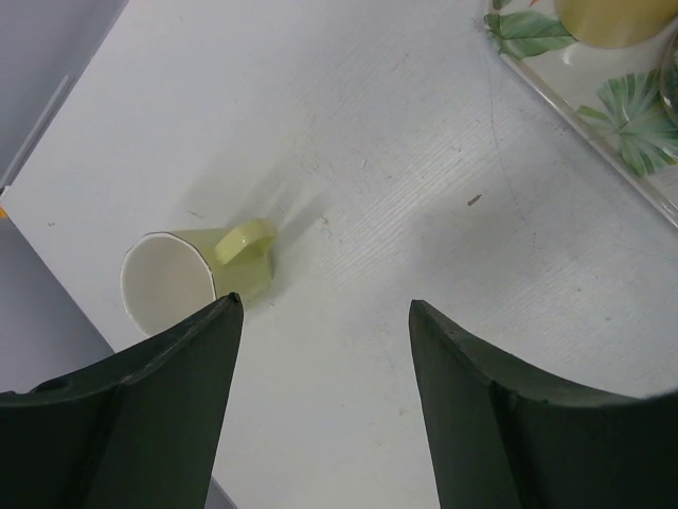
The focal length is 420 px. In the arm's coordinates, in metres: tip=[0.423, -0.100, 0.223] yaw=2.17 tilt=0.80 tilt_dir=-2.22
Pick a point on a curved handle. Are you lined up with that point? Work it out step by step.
Curved handle: pixel (250, 239)
Spot straight below the gripper: (412, 248)
Offset right in the picture ≈ -0.093 m
Offset up in the picture ≈ 0.013 m
Picture right, in the arm's axes = (cos(yaw), sin(yaw)) = (cos(2.17), sin(2.17)) = (-0.564, 0.826)
Picture up, in the arm's axes = (-sin(yaw), cos(yaw)) = (-0.826, -0.564)
Move = offset right × picture right + offset up × picture up = -0.093 × (-0.564, 0.826) + 0.013 × (-0.826, -0.564) = (0.042, -0.084) m
Goal = tip + move = (0.423, -0.100) + (0.042, -0.084) = (0.465, -0.184) m
Length of the move = √(0.042² + (-0.084)²) = 0.094 m
Lined up (within 0.02 m)? 0.094 ≥ 0.02, so no
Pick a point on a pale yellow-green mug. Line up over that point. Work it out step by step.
Pale yellow-green mug: pixel (175, 273)
Spot straight below the gripper: (412, 248)
Offset right in the picture ≈ -0.160 m
Offset up in the picture ≈ -0.015 m
Picture right, in the arm's axes = (cos(yaw), sin(yaw)) = (cos(2.17), sin(2.17)) = (-0.564, 0.826)
Picture up, in the arm's axes = (-sin(yaw), cos(yaw)) = (-0.826, -0.564)
Move = offset right × picture right + offset up × picture up = -0.160 × (-0.564, 0.826) + (-0.015) × (-0.826, -0.564) = (0.103, -0.124) m
Goal = tip + move = (0.423, -0.100) + (0.103, -0.124) = (0.526, -0.224) m
Length of the move = √(0.103² + (-0.124)²) = 0.161 m
Lined up before moving (within 0.02 m)? 0.161 ≥ 0.02, so no
